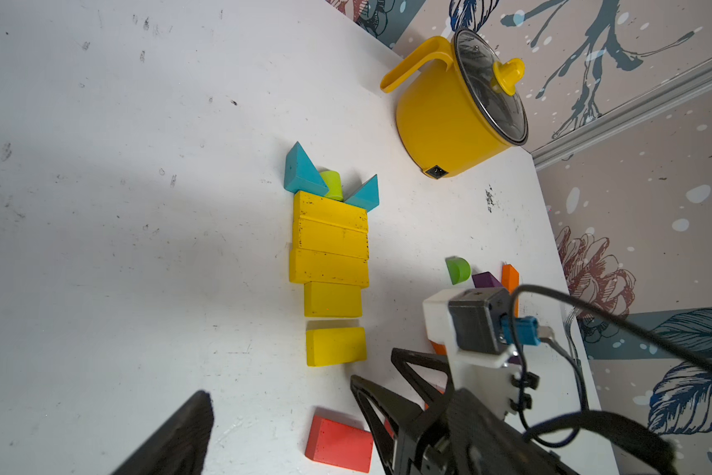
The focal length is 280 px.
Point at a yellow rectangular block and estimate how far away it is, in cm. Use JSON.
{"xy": [313, 265], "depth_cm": 27.6}
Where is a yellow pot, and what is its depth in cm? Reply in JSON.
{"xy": [460, 113], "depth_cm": 36.3}
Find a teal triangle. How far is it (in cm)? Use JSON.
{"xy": [363, 198], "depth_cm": 32.0}
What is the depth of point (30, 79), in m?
0.206
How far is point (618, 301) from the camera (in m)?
0.625
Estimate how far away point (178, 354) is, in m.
0.208
